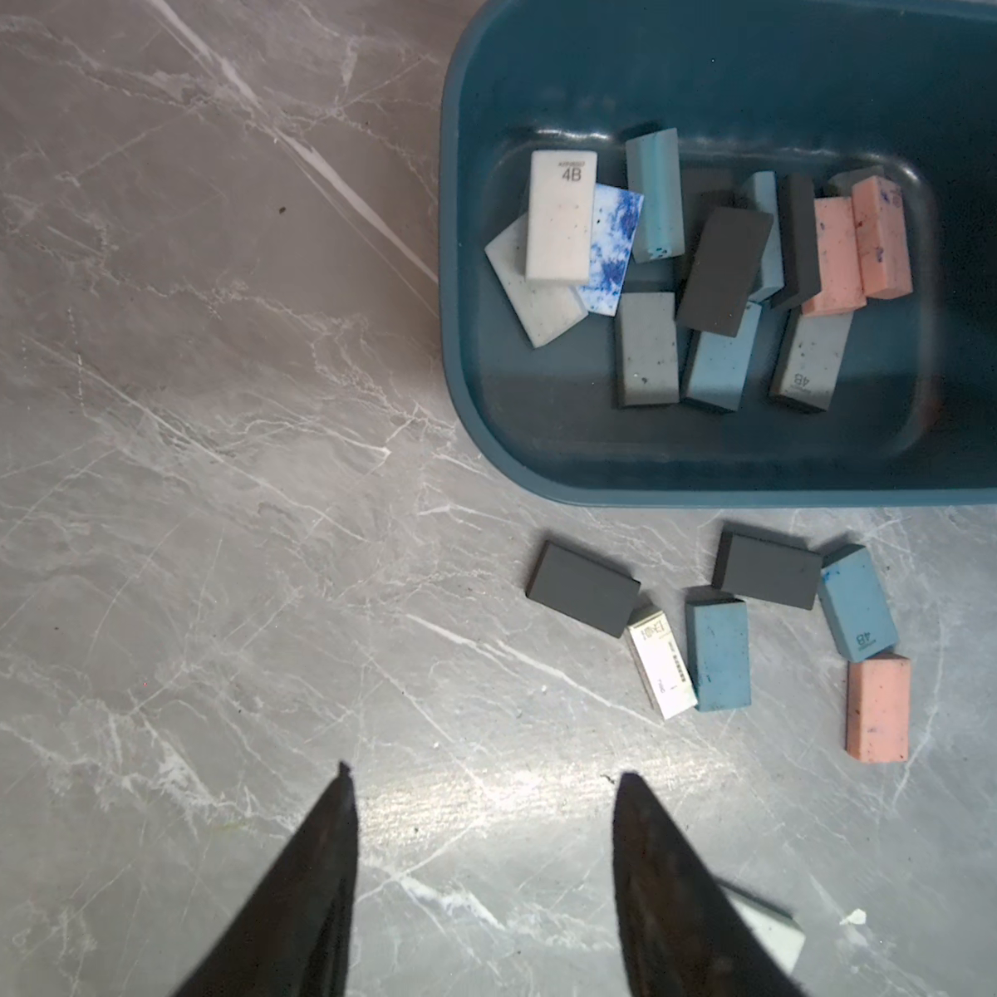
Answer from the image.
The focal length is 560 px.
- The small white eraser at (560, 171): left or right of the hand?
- Looks like right.
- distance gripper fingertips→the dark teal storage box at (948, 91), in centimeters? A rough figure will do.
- Looks like 30 cm.
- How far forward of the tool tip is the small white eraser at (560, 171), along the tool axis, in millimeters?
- It's 173 mm.
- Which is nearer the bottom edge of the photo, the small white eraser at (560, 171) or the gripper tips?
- The gripper tips are closer to the bottom edge than the small white eraser at (560, 171).
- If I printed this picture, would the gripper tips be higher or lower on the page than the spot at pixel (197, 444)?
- In the picture, the gripper tips appear lower than the spot at pixel (197, 444).
